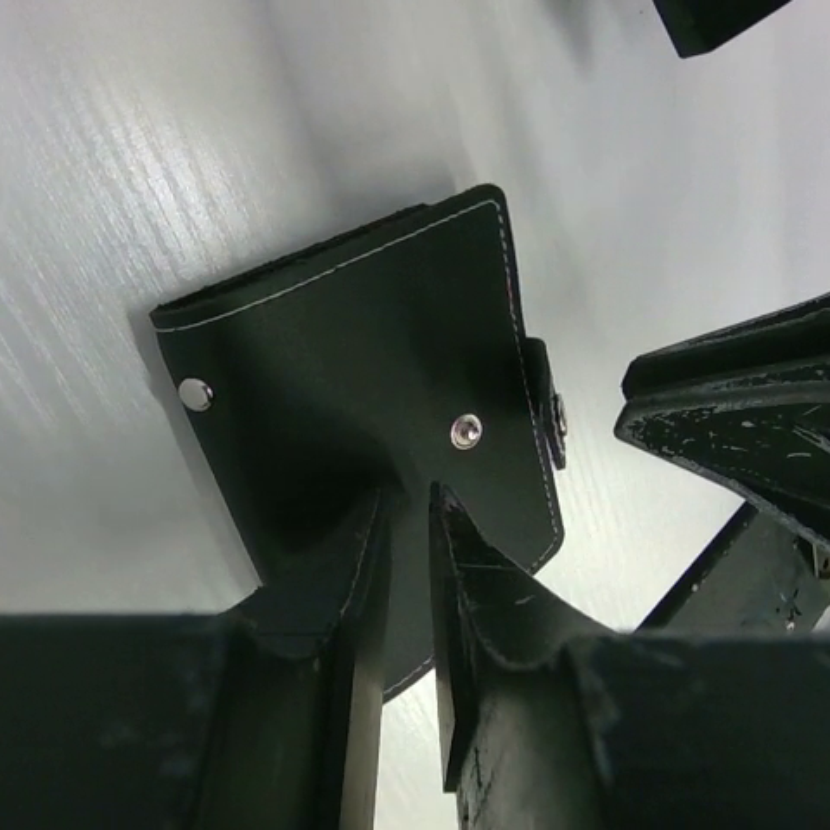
Q1. am I lined up on the black stitched case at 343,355 to within 2 cm
A1. no

Q2. How big is the gap between the gripper tips and the silver snap stud at 466,427 (cm)?
A2. 2.4

Q3. Along the tool's pointing axis, how far past the tip is the black stitched case (cm)?
A3. 1.4

